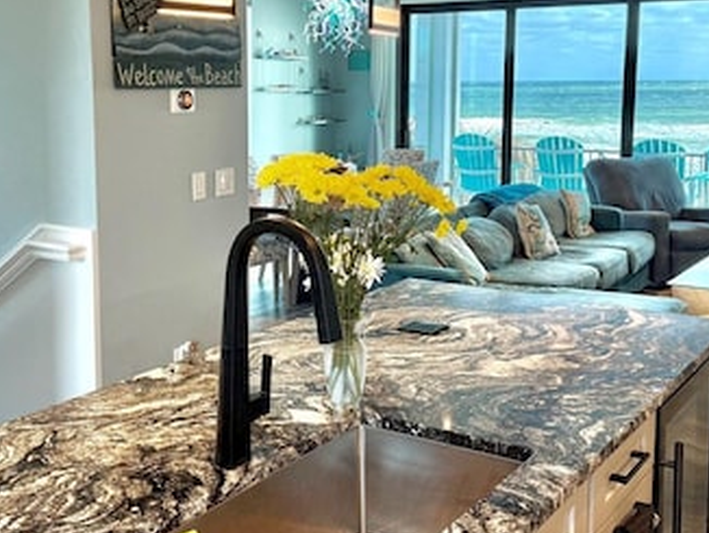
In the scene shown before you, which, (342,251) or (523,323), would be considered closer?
(342,251)

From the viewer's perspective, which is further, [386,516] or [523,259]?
[523,259]

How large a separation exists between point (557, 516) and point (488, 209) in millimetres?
4663

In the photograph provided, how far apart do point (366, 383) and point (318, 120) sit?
285 inches

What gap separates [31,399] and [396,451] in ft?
7.58

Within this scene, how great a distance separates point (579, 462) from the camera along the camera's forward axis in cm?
165

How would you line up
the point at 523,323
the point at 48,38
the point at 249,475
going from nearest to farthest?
the point at 249,475 → the point at 523,323 → the point at 48,38

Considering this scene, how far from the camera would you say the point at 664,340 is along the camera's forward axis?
95.8 inches

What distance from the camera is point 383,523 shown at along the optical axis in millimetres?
1892

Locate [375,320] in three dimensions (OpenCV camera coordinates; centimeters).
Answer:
(6, 15, 259)

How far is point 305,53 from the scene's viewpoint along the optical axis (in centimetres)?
890

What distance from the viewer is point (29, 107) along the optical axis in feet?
11.4

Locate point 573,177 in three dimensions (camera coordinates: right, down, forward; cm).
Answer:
(209, -86, 879)

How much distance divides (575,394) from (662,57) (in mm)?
6851

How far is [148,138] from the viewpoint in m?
3.56

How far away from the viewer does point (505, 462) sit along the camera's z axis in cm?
172

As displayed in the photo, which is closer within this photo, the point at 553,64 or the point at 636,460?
the point at 636,460

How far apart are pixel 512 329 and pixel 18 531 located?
1.49 metres

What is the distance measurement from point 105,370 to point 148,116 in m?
1.00

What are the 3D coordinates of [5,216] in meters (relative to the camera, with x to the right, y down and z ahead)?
(-1.41, -0.20, 3.65)

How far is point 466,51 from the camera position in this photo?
9.11 metres

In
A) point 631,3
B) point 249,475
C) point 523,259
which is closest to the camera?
point 249,475

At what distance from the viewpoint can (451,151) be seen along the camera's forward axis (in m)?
9.44
